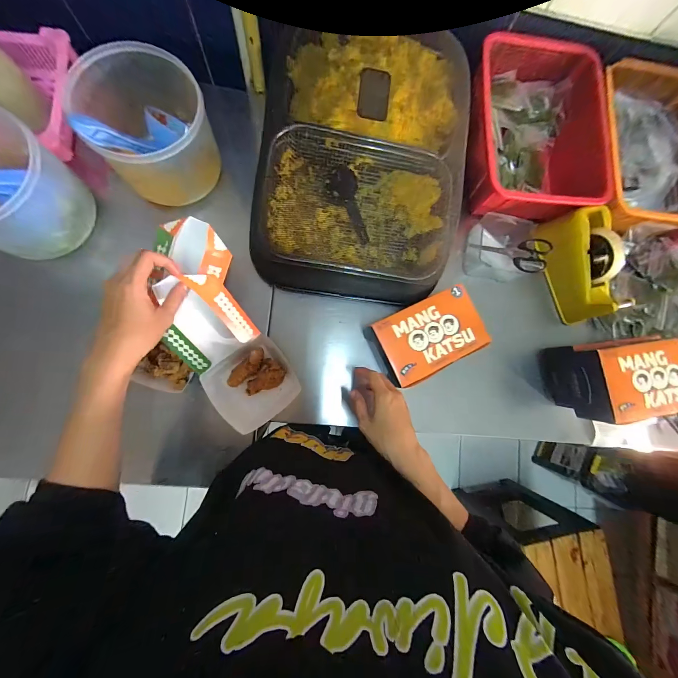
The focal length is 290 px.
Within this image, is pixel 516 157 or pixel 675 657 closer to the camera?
pixel 516 157

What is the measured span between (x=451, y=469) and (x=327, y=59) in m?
1.513

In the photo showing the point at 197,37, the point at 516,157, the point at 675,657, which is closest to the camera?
the point at 197,37

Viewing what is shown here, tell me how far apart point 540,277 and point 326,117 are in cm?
48.6

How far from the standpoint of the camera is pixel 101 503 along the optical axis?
0.311m

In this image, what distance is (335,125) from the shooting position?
462mm

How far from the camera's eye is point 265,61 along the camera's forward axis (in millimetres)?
494

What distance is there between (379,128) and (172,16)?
0.396 metres

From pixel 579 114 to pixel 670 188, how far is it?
0.225 meters

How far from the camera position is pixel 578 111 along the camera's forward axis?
56.0cm

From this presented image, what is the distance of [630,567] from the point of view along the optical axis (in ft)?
3.997

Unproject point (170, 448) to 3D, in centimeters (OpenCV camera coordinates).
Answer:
(-27.7, 18.0, 47.8)

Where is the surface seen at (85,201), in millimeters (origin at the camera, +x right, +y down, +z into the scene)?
(-388, -210, 444)

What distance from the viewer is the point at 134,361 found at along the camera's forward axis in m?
0.314

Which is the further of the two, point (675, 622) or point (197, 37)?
point (675, 622)

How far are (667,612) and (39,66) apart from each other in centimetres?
241.8

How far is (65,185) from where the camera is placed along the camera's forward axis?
40.8cm

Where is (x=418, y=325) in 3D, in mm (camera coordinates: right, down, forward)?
(128, -22, 467)

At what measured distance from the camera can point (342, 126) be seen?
0.463 m

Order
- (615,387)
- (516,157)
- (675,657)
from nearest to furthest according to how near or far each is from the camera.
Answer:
(615,387) → (516,157) → (675,657)

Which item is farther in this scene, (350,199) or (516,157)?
(516,157)

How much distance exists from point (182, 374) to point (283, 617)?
1.139ft

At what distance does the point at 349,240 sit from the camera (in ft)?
1.669
